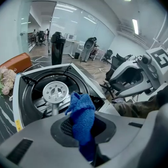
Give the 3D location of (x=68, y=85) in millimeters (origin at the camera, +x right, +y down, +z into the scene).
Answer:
(-48, 4, 148)

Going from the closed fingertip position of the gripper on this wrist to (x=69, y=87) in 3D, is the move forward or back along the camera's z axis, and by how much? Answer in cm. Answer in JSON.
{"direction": "forward", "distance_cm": 3.5}

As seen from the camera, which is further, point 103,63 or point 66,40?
point 103,63

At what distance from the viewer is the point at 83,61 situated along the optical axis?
233.5 centimetres

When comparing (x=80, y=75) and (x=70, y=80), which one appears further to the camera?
(x=80, y=75)

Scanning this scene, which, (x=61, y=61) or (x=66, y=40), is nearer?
(x=61, y=61)

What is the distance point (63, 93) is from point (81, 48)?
112.44 inches

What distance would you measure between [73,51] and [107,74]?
2.006m

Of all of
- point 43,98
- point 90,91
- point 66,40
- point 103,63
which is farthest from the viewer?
point 103,63

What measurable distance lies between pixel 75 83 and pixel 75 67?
10.0 cm

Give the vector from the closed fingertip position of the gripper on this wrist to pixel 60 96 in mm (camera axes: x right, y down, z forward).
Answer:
(-60, -23, 6)

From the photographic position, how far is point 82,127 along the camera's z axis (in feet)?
0.201

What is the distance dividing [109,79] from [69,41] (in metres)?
2.126

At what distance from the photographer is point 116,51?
120.78 inches

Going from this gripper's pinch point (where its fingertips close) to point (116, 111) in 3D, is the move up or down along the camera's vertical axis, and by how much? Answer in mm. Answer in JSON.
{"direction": "down", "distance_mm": 36}

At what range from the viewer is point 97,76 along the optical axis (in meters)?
1.782

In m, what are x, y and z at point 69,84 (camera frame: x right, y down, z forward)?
(-0.045, 0.000, 0.152)

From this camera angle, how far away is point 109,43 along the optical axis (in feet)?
9.943

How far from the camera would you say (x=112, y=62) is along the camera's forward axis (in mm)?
1098

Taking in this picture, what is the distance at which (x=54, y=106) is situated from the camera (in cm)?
9.4

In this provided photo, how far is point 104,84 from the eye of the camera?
1.580 meters

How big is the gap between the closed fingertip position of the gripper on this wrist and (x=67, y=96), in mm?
52

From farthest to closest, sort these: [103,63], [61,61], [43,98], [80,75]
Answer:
[103,63]
[61,61]
[80,75]
[43,98]

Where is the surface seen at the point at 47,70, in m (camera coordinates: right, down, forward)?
(-0.134, -0.051, 0.151)

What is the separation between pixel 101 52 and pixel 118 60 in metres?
2.450

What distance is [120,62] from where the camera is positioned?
1.100 meters

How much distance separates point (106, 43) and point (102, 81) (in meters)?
3.240
